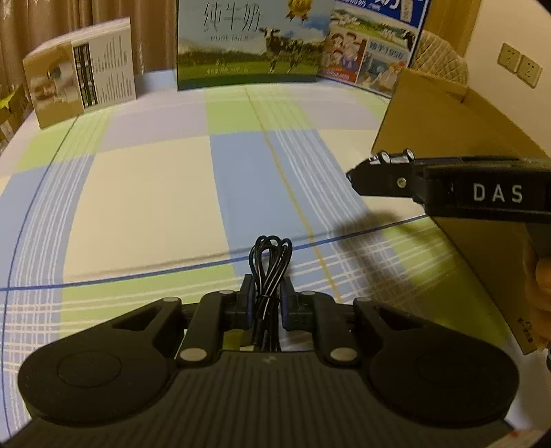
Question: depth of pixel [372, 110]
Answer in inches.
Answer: 16.5 inches.

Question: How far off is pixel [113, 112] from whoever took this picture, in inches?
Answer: 12.3 inches.

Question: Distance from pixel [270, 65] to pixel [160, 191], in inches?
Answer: 12.5 inches.

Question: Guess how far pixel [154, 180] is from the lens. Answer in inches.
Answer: 9.2 inches.

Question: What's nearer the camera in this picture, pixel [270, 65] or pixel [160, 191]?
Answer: Pixel [160, 191].

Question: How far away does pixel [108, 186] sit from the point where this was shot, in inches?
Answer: 8.7 inches.

